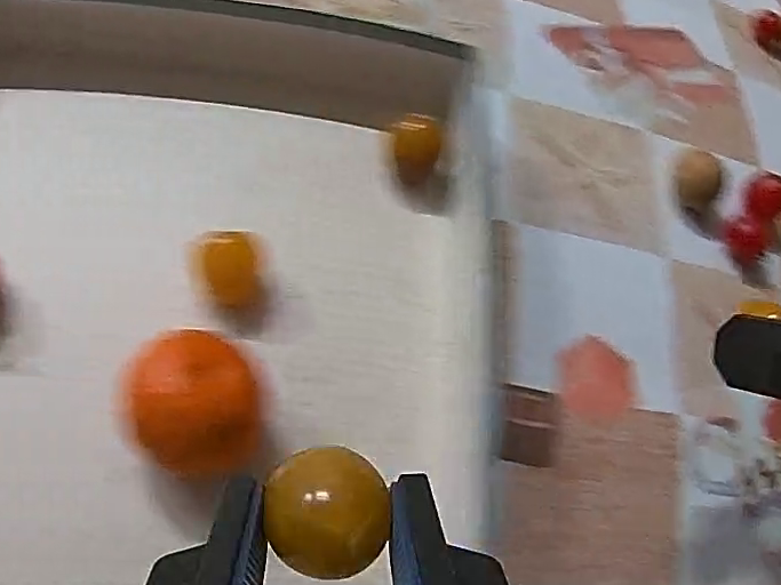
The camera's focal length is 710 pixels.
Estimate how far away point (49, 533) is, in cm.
17.7
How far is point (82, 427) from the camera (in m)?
0.19
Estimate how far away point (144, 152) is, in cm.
23.3
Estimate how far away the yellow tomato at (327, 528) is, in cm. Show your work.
Real size: about 2.2 cm
Opposite edges: (327, 447), (327, 579)
Size in pixels = 579 - 447 = 132 px
Depth = focal length * real size / size in pixels = 710 * 2.2 / 132 = 11.8 cm
